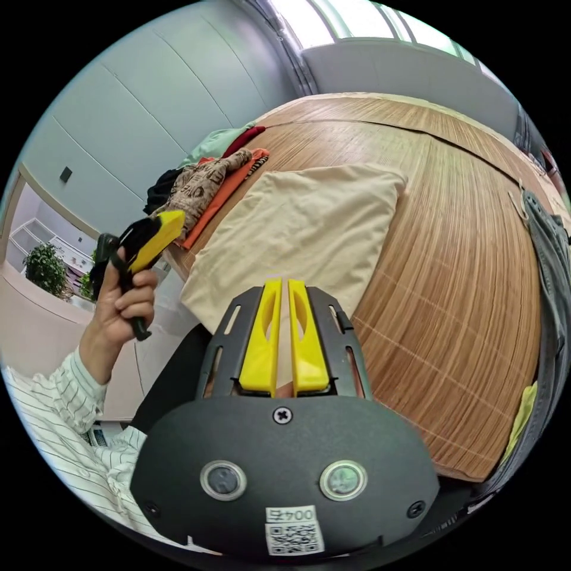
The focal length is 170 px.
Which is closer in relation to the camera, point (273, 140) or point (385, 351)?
point (385, 351)

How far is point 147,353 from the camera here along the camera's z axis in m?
1.248

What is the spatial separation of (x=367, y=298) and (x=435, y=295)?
95mm

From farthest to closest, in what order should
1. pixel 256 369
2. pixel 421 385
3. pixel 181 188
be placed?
pixel 181 188
pixel 421 385
pixel 256 369

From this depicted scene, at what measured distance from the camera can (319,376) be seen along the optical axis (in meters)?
0.061

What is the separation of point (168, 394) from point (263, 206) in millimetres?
390

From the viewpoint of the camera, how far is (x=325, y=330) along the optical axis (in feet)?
0.259

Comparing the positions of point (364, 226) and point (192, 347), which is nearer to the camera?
point (364, 226)

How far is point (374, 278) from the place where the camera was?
0.644 feet

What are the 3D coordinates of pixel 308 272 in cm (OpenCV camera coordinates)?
(3.1, -2.1, 22.5)

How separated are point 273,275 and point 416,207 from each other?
26.7 cm

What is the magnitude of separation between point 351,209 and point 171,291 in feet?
5.712

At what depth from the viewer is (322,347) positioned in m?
0.073

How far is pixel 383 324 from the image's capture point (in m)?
0.175

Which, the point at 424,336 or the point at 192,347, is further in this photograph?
the point at 192,347

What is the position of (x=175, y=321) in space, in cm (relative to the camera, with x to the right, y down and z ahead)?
(-101.3, 30.4, 128.8)

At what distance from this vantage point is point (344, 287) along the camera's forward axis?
0.201 metres

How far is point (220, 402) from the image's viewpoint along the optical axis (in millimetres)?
46

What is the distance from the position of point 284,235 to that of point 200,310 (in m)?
0.191

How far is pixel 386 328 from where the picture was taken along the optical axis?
0.172m

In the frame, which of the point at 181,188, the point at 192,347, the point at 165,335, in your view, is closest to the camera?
the point at 192,347

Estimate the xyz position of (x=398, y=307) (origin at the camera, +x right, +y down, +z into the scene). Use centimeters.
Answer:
(13.7, 2.4, 17.4)

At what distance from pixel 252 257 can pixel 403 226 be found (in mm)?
248
